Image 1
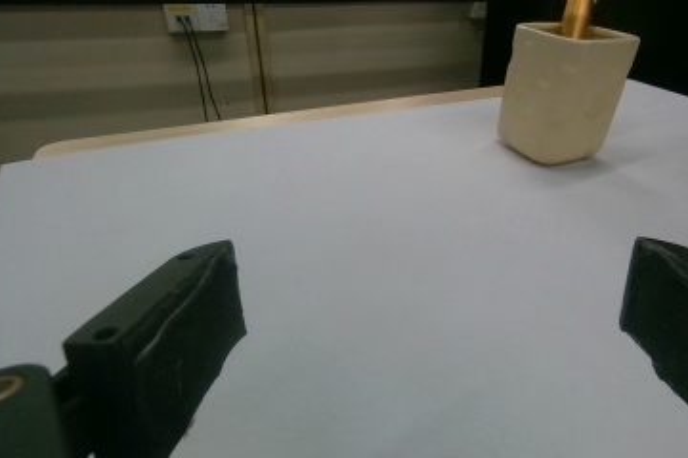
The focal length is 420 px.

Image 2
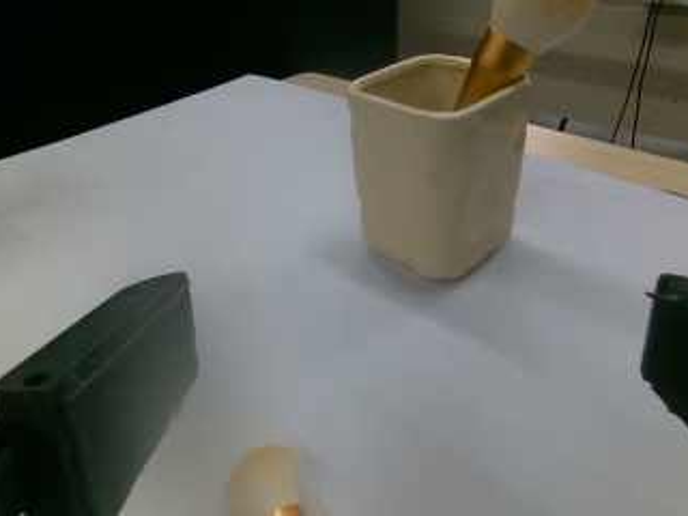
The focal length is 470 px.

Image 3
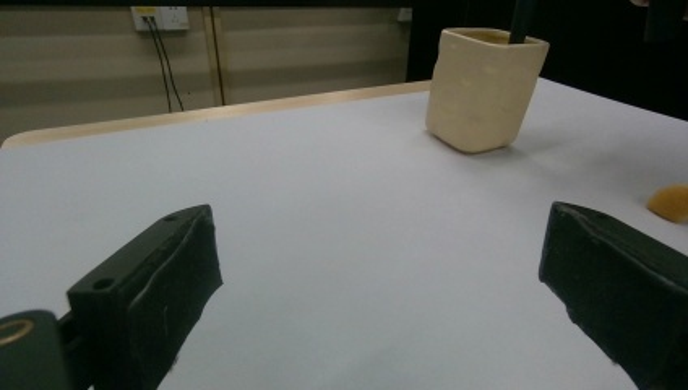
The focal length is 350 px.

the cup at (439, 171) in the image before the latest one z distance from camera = 231 mm
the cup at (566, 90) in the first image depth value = 335 mm
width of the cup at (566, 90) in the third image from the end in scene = 98 mm
